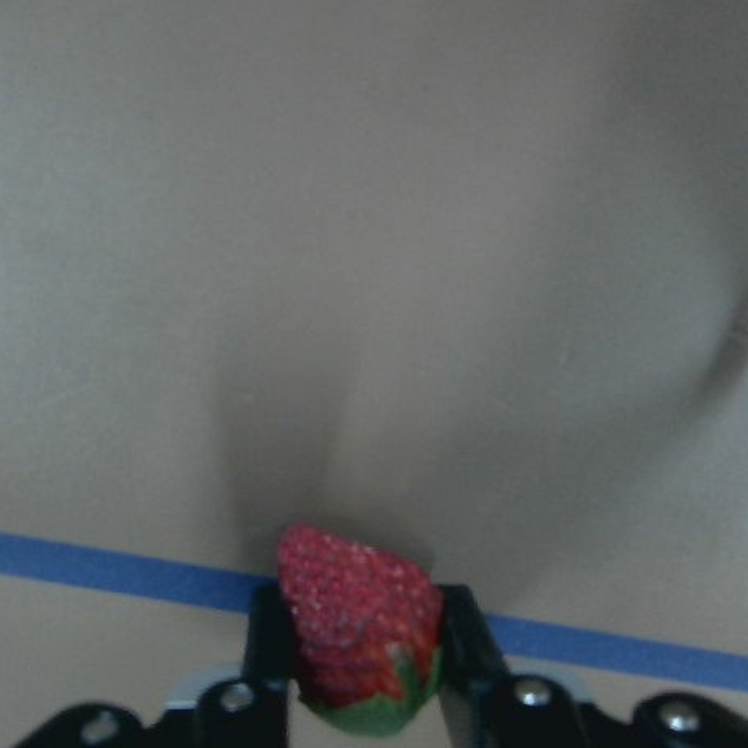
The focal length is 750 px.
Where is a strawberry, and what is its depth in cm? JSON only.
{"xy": [365, 609], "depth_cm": 13.5}
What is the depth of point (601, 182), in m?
0.129
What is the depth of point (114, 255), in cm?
12.6
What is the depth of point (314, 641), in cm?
13.5
